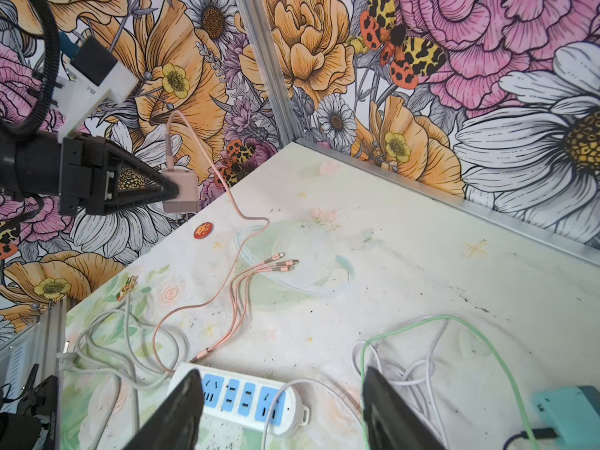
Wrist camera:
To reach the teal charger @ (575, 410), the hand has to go right.
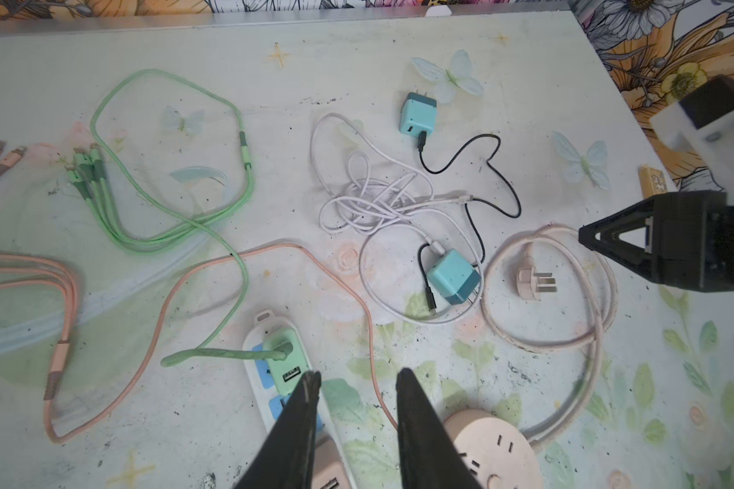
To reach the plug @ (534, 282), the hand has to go right.
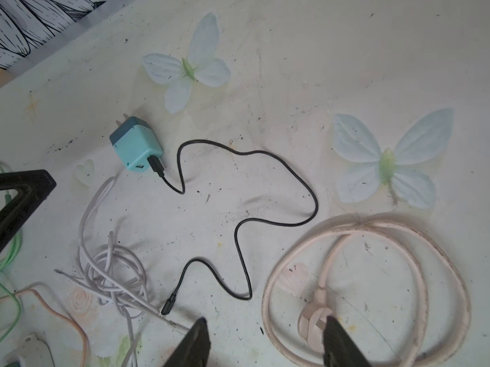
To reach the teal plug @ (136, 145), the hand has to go left.
